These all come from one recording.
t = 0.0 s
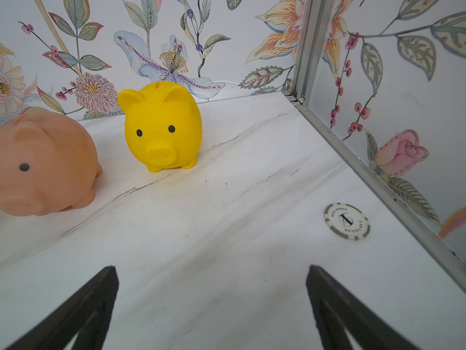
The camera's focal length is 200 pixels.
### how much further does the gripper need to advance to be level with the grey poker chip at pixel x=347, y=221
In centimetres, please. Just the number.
9.8

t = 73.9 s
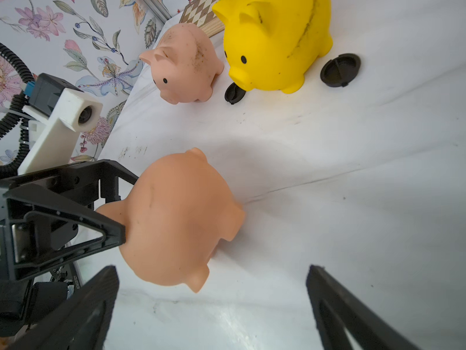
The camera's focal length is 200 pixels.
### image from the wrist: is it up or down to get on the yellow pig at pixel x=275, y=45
up

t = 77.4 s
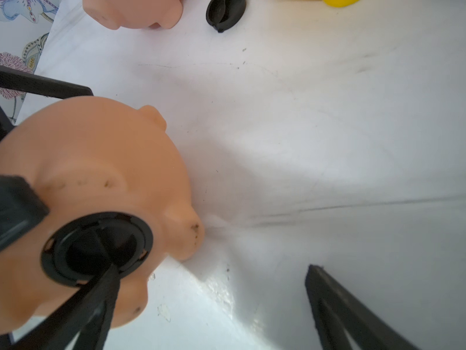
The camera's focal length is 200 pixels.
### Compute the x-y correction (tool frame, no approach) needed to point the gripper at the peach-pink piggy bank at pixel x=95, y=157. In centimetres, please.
left 4.3; up 5.9

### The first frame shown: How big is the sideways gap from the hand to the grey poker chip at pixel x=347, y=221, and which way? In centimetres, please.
right 14.1

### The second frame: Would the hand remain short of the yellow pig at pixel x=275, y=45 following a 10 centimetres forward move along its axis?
Yes

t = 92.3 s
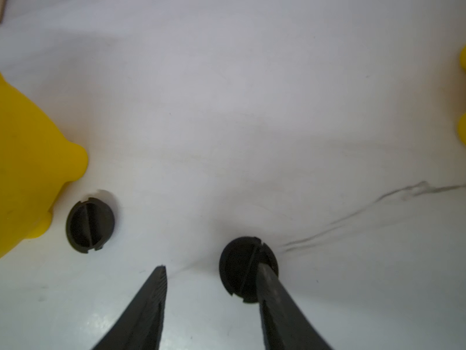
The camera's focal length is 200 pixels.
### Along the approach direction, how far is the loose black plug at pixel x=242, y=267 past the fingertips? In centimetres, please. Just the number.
2.0

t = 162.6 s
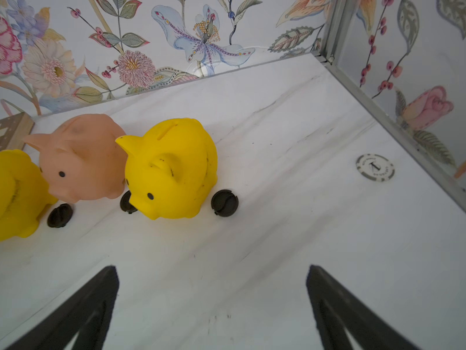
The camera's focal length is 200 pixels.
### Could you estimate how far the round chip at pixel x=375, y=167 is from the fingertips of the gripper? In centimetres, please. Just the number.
27.6

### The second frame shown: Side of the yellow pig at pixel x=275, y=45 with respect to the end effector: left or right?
right

